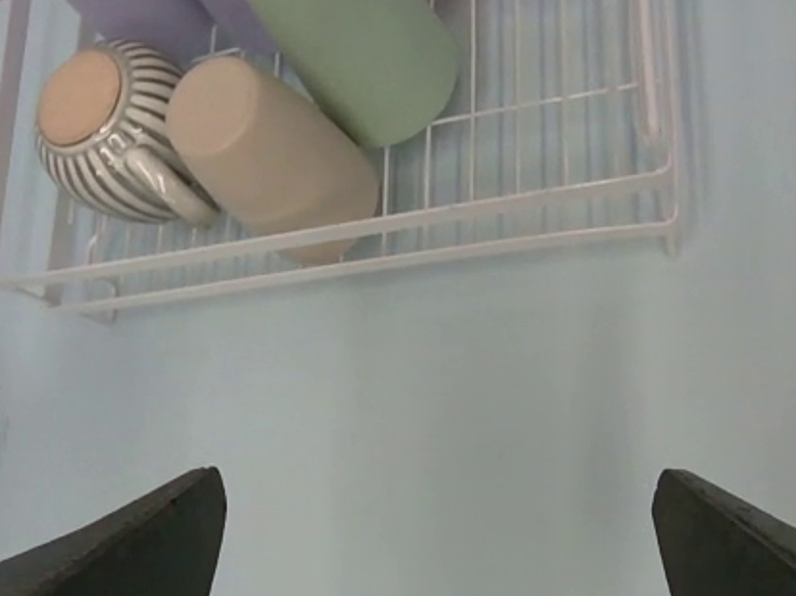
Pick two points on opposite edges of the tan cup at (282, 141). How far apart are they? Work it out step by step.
Actual size ≈ 6.7 cm
Opposite edges: (221, 203), (316, 108)
Size in pixels = √((316 − 221)² + (203 − 108)²) = 134 px
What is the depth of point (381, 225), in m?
0.365
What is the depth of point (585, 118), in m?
0.438
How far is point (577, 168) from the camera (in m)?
0.435
